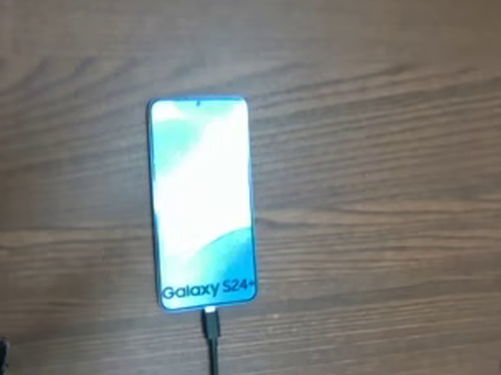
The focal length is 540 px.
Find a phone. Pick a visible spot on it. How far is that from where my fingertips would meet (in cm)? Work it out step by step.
Where the fingertips would meet: at (255, 347), depth ~ 9.5 cm
Phone: at (199, 124), depth ~ 41.1 cm
Ahead = object depth - fingertip depth = 41.1 - 9.5 = 31.6 cm
Right of the fingertips ~ -4.6 cm
Down from the fingertips ~ -5.9 cm
Total distance = sqrt(ahead**2 + right**2 + down**2) = sqrt(31.6**2 + (-4.6)**2 + (-5.9)**2) = 32.5 cm
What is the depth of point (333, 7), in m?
0.46
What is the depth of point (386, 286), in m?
0.46
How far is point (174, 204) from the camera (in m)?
0.40
